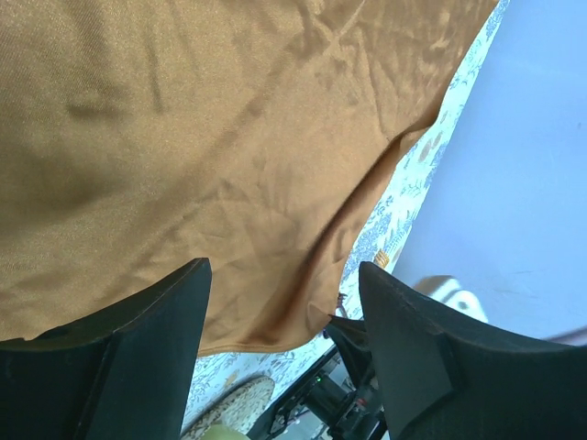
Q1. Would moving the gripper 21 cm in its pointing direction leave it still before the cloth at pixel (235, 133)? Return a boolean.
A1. False

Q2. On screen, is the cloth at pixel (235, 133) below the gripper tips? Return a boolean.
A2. False.

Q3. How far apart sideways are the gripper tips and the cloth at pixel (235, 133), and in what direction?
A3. Probably 2.8 cm left.

